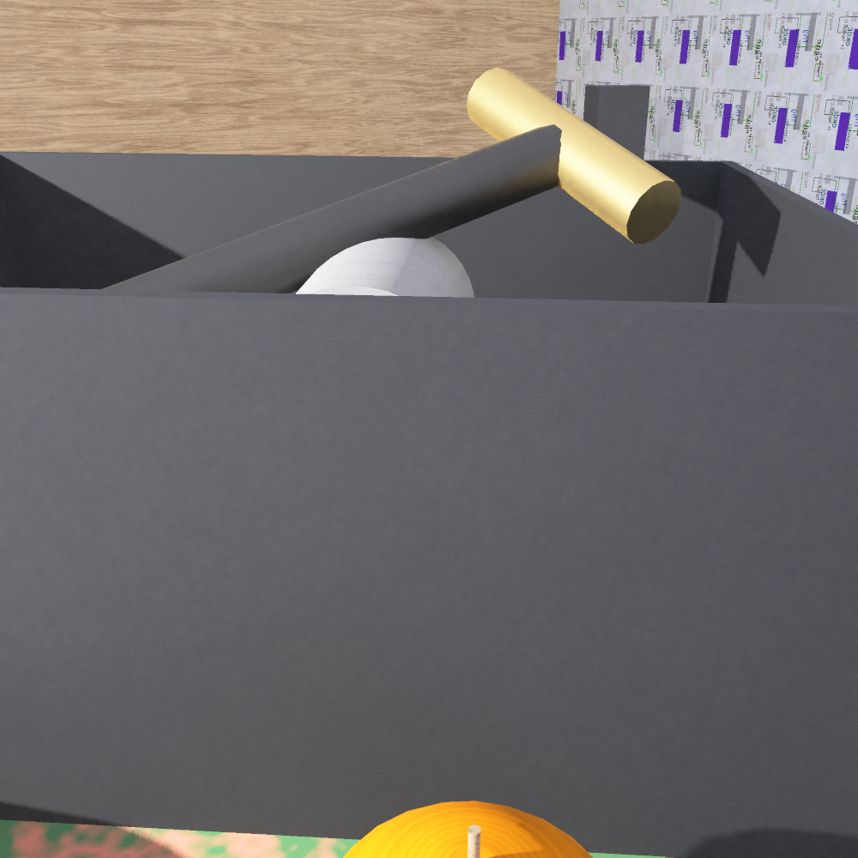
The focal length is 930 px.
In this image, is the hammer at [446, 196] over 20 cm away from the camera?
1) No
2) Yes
2

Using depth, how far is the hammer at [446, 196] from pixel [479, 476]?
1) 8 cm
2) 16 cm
2

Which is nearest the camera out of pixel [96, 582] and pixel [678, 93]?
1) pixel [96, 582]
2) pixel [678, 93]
1

